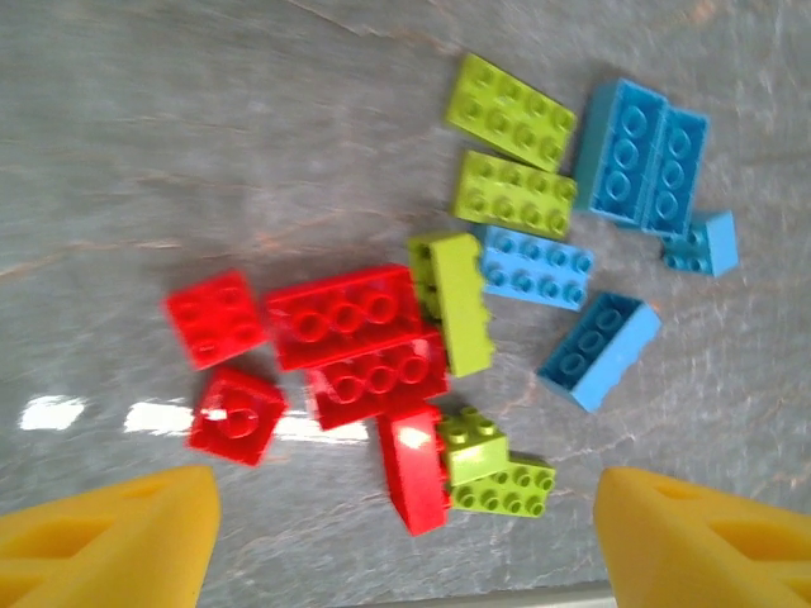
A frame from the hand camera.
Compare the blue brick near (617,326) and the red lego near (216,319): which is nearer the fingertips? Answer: The red lego.
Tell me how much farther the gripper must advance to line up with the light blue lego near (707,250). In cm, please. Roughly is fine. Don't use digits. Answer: Nineteen centimetres.
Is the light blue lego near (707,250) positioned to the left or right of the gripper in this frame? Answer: Right.
